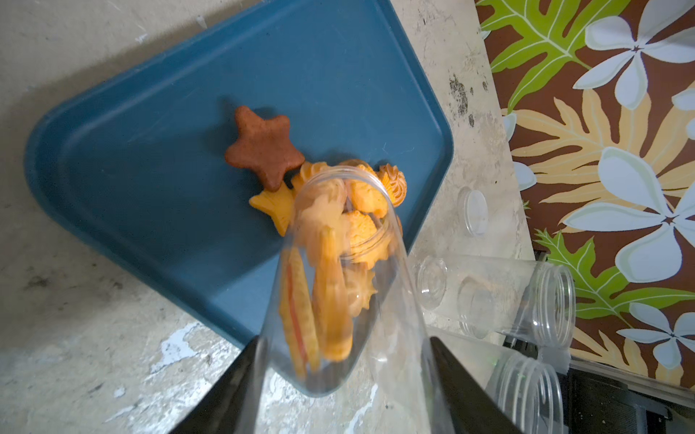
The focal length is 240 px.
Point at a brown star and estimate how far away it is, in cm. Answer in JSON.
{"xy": [264, 151], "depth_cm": 15.1}
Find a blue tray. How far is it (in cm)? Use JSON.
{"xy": [131, 177], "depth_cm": 12.5}
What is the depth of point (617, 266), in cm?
49.2
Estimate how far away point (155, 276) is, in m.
0.127
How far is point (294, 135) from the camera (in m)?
0.185
